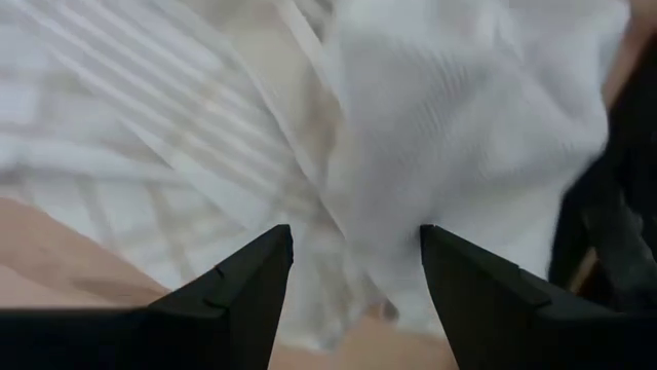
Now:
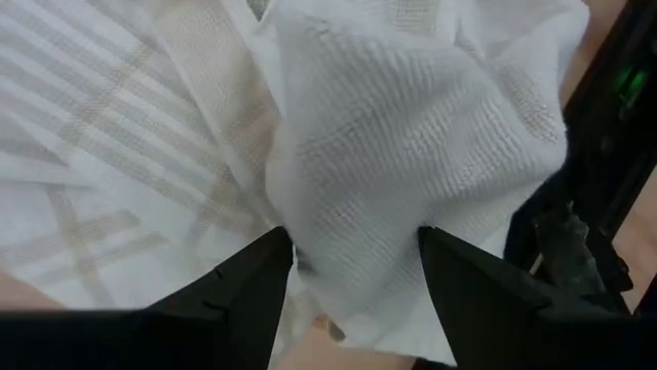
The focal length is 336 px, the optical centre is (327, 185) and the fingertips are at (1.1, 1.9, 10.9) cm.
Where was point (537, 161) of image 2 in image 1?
[577, 143]
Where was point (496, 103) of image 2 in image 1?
[533, 93]
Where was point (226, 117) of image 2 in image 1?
[296, 121]
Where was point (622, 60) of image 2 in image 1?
out of view
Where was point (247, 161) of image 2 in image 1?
[313, 158]
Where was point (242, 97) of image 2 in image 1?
[309, 104]
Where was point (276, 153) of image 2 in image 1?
[339, 147]
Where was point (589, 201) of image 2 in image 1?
[641, 196]
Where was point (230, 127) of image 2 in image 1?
[299, 130]
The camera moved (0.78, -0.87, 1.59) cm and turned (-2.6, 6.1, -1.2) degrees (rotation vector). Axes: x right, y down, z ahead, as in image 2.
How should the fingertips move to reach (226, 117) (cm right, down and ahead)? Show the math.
Same point in image 1: (296, 121)
Lens distortion: small
Without the rotation = (296, 121) rotated by (2.6, -6.1, 1.2) degrees = (260, 103)
Disparity in x = 260 - 226 = 34 px
Pixels from centre = 260 - 327 = -67 px
Depth = (focal length * move right - pixels from centre * move ahead) / disparity = (336 * 0.78 - (-67) * 1.59) / 34 = (262.08 - (-106.53)) / 34 = 368.61 / 34 = 10.8 cm
Right of the camera = (x - centre x) * depth / focal length = (226 - 327) * 10.8 / 336 = -3.2 cm
Down from the camera = (y - centre y) * depth / focal length = (117 - 185) * 10.8 / 336 = -2.2 cm
Offset = (right, down, depth) - fingertips = (-3.2, -2.2, 10.8) - (1.1, 1.9, 10.9) = (-4.3, -4.1, -0.1) cm
Between the fingers? no
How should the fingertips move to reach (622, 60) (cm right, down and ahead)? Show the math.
Same point in image 1: out of view, so can't triangulate
Depth ~ 19.5 cm
Right of the camera ~ 17.3 cm
Down from the camera ~ -7.3 cm
Offset = (right, down, depth) - fingertips = (17.3, -7.3, 19.5) - (1.1, 1.9, 10.9) = (16.2, -9.2, 8.6) cm
Between the fingers? no
